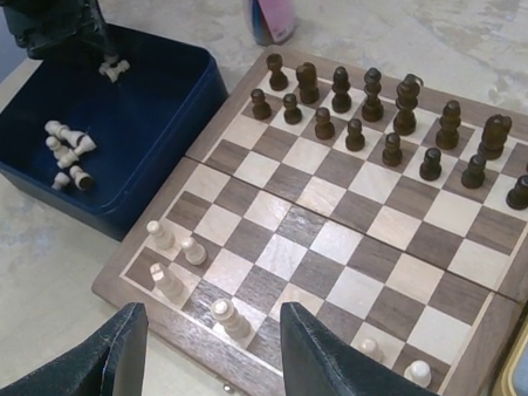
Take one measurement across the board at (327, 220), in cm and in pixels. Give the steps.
True size ~ 28.5 cm
Edge pixels: (188, 151), (517, 315)
Size in pixels = sqrt((517 - 188)**2 + (315 - 151)**2) = 368 px
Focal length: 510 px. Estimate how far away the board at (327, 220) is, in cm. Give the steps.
Depth = focal length * true size / size in pixels = 510 * 28.5 / 368 = 39.5 cm
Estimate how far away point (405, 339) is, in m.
0.337
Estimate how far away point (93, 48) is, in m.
0.474
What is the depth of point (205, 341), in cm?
37.6
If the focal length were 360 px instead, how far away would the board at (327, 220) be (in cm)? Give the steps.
Depth = focal length * true size / size in pixels = 360 * 28.5 / 368 = 27.9 cm
